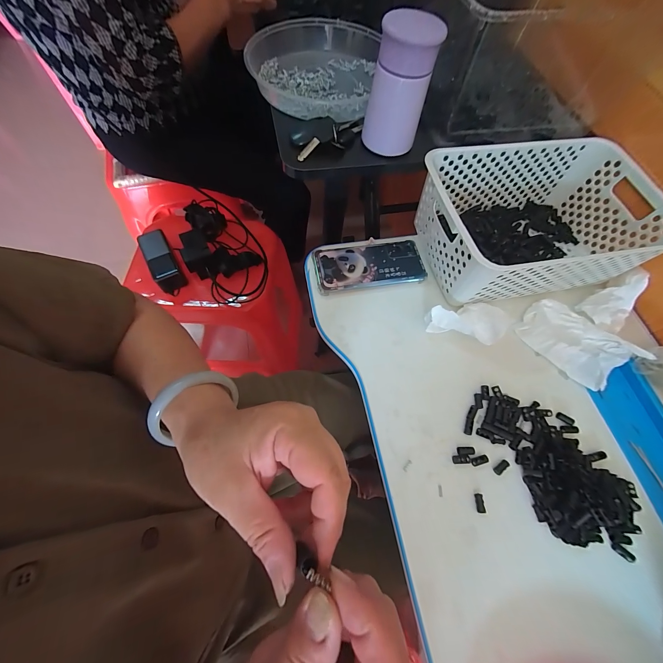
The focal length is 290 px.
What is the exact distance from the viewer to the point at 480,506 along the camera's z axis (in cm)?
31.7

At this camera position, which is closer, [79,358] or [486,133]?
[79,358]

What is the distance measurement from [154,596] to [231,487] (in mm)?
142

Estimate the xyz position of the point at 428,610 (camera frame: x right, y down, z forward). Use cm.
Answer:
(9.2, 26.3, 27.1)

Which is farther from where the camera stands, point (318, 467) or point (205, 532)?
point (205, 532)

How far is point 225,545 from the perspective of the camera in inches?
10.81

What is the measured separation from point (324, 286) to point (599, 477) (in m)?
0.410

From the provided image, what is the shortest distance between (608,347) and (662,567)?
25.5 cm

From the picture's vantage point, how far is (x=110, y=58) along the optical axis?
470mm

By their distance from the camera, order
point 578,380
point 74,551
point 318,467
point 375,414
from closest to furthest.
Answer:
point 318,467 < point 74,551 < point 375,414 < point 578,380

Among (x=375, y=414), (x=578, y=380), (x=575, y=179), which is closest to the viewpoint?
(x=375, y=414)

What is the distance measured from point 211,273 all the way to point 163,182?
1.201 feet

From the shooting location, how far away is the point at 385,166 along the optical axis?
16.18 inches

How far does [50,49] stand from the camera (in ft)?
1.722

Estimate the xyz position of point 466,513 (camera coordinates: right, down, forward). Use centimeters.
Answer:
(14.8, 20.0, 31.5)

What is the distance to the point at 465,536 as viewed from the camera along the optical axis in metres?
0.305

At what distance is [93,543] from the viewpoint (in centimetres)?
18.5

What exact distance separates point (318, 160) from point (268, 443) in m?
0.385

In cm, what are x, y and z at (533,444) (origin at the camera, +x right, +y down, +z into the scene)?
(24.5, 13.7, 34.9)

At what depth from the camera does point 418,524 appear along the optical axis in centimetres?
30.5

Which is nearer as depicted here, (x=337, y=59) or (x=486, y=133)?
(x=486, y=133)

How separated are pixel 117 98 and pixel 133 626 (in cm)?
83.0

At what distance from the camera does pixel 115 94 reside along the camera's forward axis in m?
0.577
